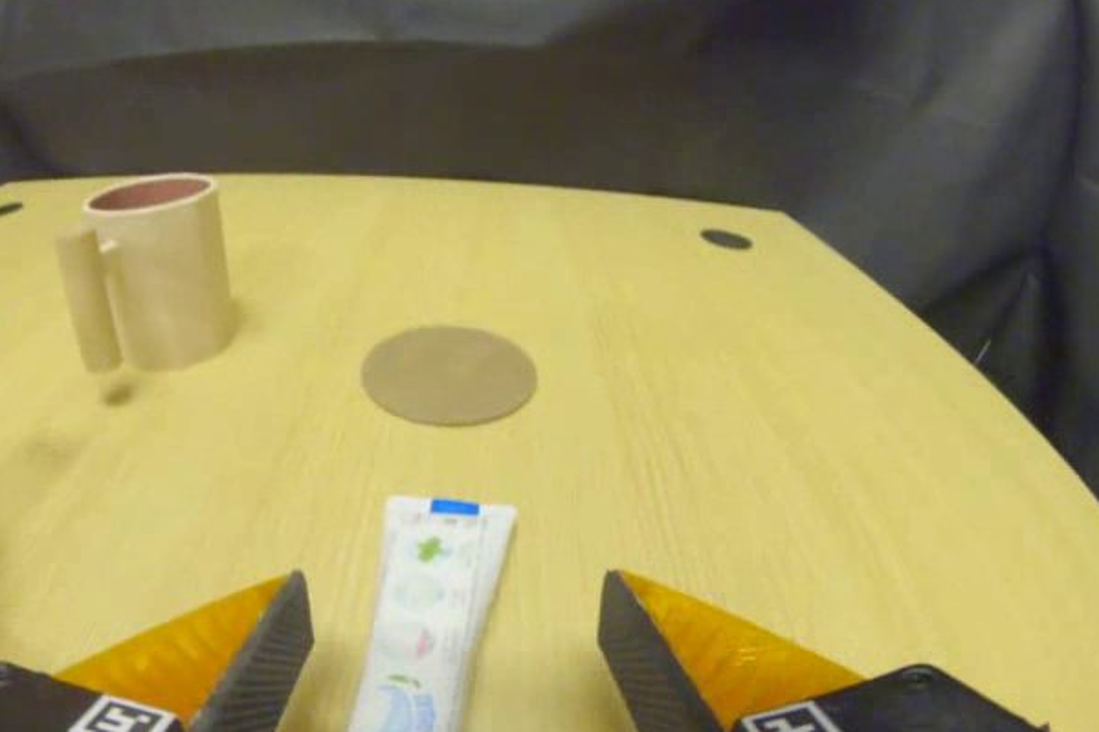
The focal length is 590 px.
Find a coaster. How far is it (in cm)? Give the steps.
Position in the image: (450, 375)
Opposite edges: (362, 376), (534, 376)
Size in the image = 534 - 362 = 172 px
True size ≈ 8.5 cm
Distance from the camera = focal length * true size / size in the image = 590 * 8.5 / 172 = 29.2 cm
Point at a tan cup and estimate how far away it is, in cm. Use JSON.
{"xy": [147, 288], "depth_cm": 25.5}
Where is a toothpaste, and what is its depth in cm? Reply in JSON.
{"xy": [441, 536], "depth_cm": 18.7}
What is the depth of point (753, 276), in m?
0.428
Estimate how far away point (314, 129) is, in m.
0.597
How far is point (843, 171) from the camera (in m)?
0.549
